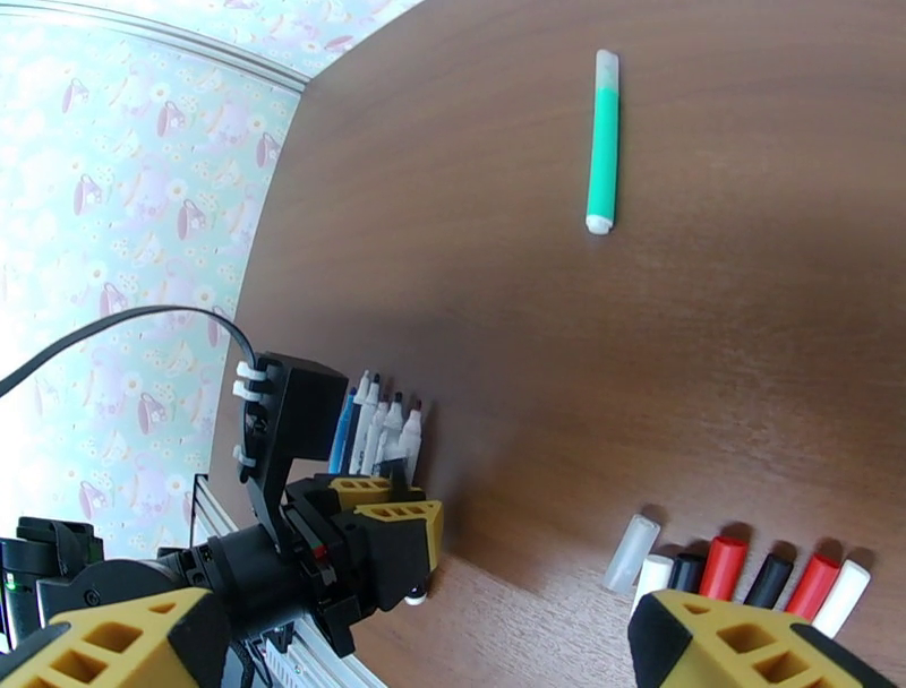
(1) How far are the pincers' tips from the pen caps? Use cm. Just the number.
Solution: 14.5
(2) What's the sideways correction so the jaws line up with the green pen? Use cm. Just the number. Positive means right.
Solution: +9.1
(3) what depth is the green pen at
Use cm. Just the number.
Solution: 23.6
